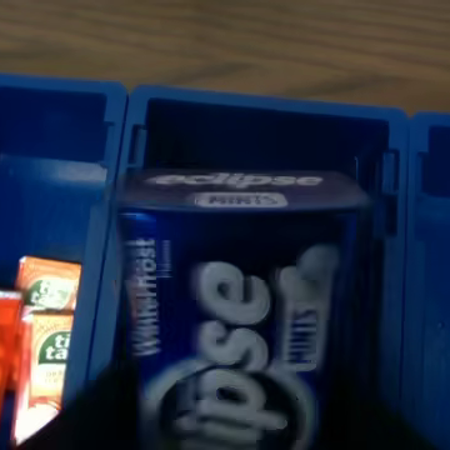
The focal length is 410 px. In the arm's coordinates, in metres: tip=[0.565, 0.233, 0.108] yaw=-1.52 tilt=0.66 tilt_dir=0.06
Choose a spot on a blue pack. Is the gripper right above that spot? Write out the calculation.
Blue pack: at (240, 238)
Going straight down, the gripper lands at: (235, 354)
Gap right in the image ≈ 0.000 m
Gap up in the image ≈ 0.024 m
Image right, in the arm's axes = (cos(yaw), sin(yaw)) = (cos(-1.52), sin(-1.52)) = (0.051, -0.999)
Image up, in the arm's axes = (-sin(yaw), cos(yaw)) = (0.999, 0.051)
Move = gap right * image right + gap up * image up = 0.000 * (0.051, -0.999) + 0.024 * (0.999, 0.051) = (0.024, 0.001) m
New position = tip + move = (0.565, 0.233) + (0.024, 0.001) = (0.589, 0.234) m
Length of the move = sqrt(0.024^2 + 0.001^2) = 0.024 m
Lined up (within 0.02 m)? 0.024 >= 0.02, so no
